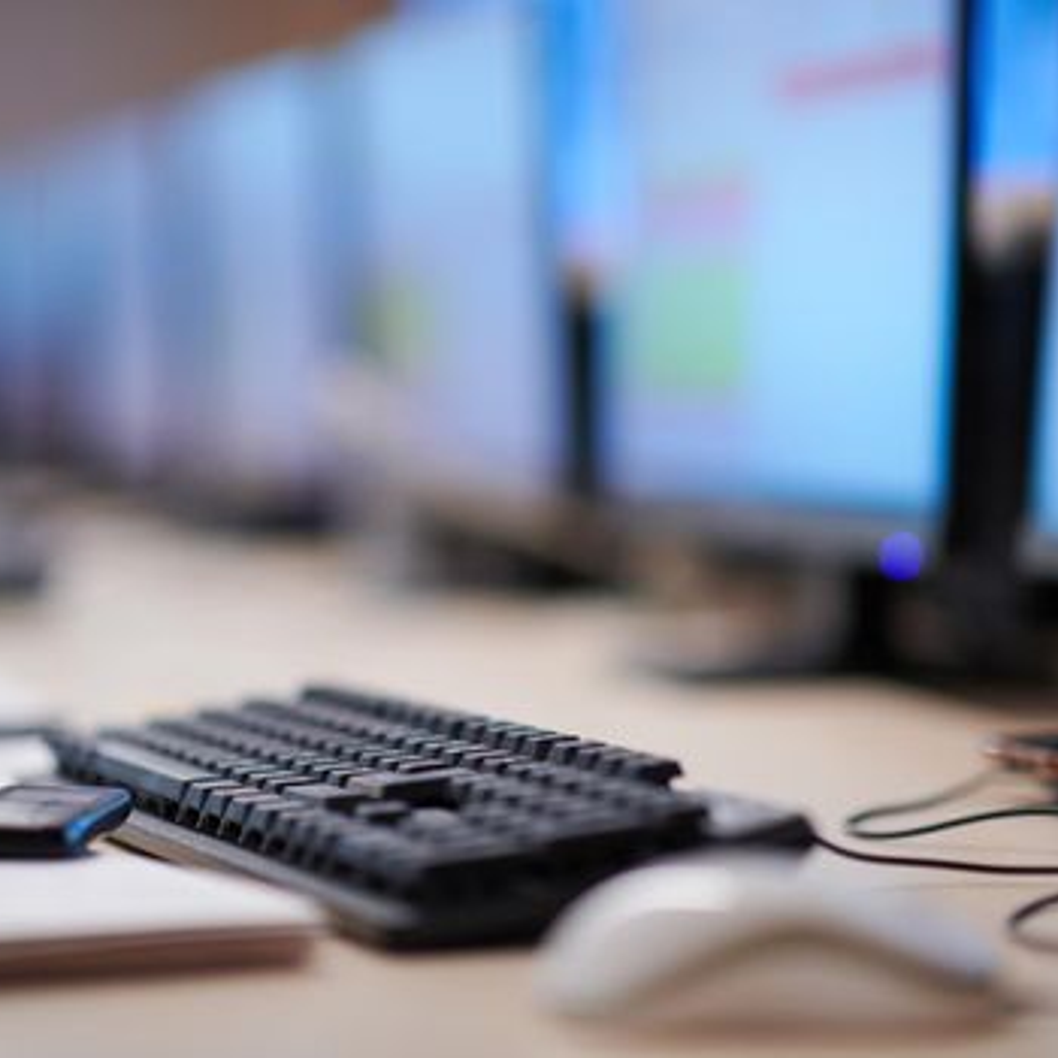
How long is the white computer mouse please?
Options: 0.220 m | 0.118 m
0.118 m
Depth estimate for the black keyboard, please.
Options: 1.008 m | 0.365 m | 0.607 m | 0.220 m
1.008 m
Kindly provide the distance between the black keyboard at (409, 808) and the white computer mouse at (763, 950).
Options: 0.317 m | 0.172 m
0.172 m
